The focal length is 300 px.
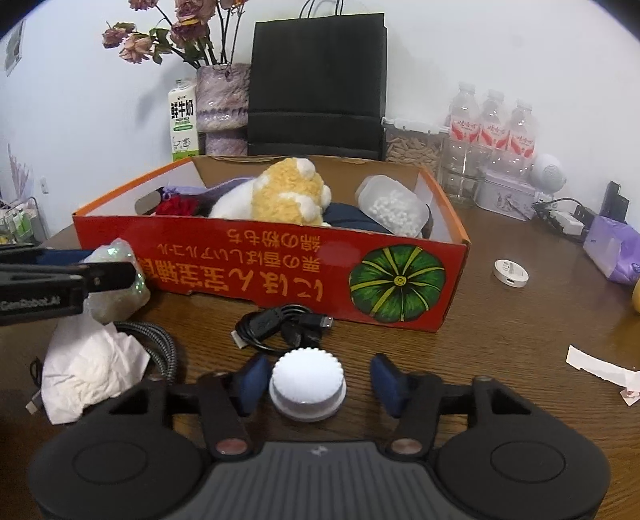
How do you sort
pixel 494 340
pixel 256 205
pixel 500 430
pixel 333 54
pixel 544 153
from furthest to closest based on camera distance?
pixel 544 153 > pixel 333 54 > pixel 256 205 > pixel 494 340 > pixel 500 430

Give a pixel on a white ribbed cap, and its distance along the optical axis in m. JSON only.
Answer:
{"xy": [307, 380], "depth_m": 0.129}

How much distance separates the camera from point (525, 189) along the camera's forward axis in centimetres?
39.9

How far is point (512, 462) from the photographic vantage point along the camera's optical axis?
43mm

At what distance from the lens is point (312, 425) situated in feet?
0.455

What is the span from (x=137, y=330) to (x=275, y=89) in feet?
1.599

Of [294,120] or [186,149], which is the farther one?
[186,149]

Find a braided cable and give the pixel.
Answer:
(160, 340)

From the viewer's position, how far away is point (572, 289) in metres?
0.253

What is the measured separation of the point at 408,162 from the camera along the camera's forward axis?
0.470 meters

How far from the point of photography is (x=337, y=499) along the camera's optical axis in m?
0.042

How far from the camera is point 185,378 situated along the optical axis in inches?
6.26

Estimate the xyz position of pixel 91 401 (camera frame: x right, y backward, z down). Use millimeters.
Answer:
(-119, -112, 58)

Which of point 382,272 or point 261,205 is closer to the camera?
point 382,272

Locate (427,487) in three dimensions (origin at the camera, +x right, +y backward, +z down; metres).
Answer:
(0.019, -0.043, 0.036)

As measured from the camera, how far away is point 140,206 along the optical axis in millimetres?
284

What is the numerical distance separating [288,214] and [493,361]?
174 millimetres

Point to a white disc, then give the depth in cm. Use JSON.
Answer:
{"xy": [511, 273], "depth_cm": 25.6}

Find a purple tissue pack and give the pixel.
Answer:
[612, 248]

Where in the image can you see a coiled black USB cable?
(284, 324)

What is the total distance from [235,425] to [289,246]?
12.5 cm

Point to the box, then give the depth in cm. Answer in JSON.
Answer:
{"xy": [240, 256], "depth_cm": 18.7}

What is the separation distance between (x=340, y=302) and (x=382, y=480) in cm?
15.1
